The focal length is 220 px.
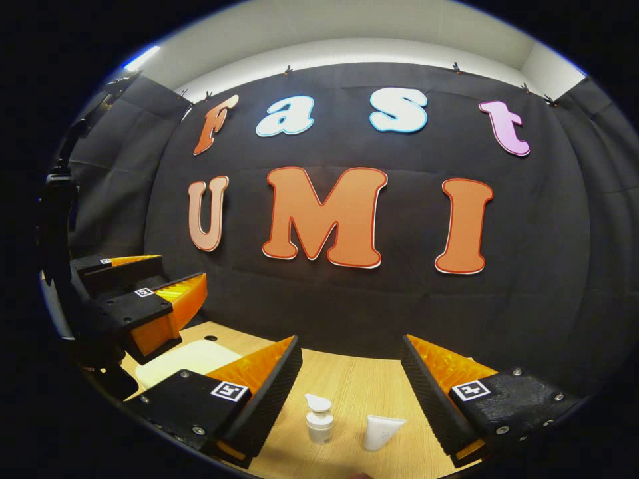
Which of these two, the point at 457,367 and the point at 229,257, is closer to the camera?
the point at 457,367

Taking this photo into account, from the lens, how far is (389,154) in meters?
0.548

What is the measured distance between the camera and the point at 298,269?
0.633 m

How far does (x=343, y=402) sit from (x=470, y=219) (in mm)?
656

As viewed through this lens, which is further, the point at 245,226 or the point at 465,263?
the point at 245,226

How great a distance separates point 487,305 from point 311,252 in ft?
1.897

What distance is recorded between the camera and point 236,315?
0.731 metres

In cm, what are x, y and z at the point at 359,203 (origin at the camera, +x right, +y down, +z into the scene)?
(10.7, -11.1, 56.9)

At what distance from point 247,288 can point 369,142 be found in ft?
2.179

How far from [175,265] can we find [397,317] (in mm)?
938

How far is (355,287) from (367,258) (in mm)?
104

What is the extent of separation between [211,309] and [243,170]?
24.69 inches

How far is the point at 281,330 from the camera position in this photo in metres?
0.682

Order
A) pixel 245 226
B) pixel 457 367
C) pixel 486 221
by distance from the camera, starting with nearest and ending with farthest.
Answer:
pixel 457 367
pixel 486 221
pixel 245 226

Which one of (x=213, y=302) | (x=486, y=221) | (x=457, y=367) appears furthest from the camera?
(x=213, y=302)

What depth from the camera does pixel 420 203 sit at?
523 mm

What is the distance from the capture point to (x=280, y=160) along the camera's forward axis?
0.649 metres

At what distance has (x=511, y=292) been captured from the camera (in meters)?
0.441

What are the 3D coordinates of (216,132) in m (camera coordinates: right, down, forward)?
(-0.481, -0.540, 0.763)

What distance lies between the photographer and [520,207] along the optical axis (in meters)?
0.425

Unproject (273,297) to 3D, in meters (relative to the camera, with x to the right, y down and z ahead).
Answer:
(-0.154, 0.215, 0.670)

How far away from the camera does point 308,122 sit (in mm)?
634

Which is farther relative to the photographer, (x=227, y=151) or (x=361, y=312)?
(x=227, y=151)
